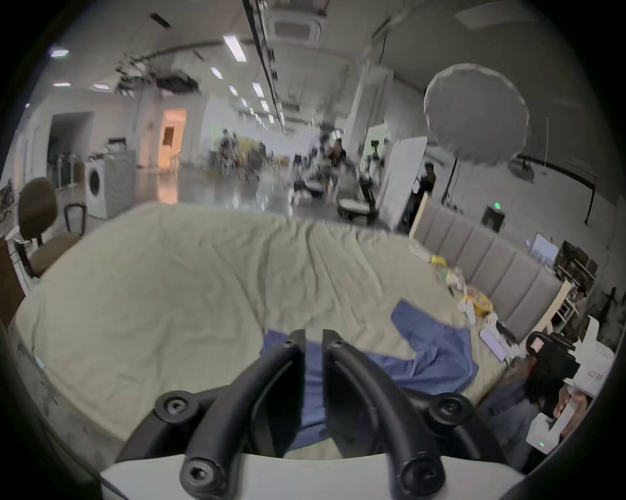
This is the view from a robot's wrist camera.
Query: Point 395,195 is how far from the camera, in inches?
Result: About 121.3 inches from the camera.
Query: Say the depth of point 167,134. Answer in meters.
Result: 4.525 meters from the camera.
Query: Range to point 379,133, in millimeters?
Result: 3560 millimeters, roughly.
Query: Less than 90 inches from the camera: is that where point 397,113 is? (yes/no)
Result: no
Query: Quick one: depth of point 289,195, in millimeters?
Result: Somewhere near 4012 millimeters.
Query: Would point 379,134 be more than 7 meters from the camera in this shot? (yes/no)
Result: no
